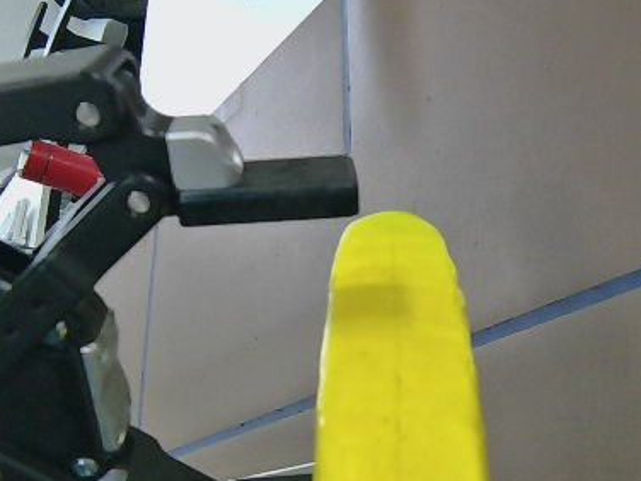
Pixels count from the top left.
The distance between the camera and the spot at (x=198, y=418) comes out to 784 millimetres.
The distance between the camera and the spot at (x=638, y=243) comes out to 417 millimetres.
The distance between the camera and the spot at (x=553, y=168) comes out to 483 millimetres.
